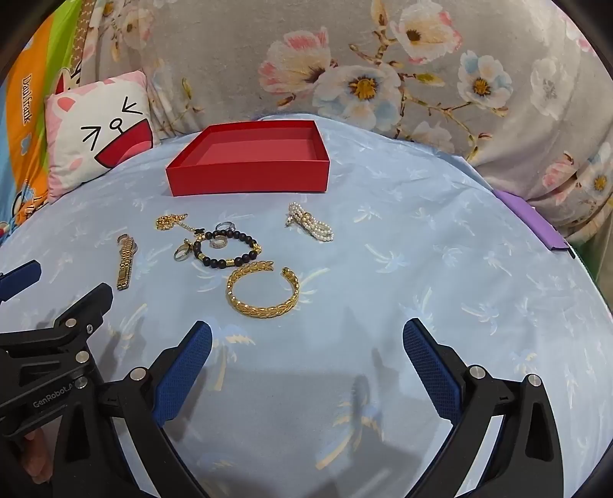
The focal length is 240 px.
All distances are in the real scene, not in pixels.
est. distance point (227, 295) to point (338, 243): 5 inches
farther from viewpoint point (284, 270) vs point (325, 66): point (325, 66)
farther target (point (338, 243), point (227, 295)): point (338, 243)
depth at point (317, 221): 10 inches
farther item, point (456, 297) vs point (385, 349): point (456, 297)
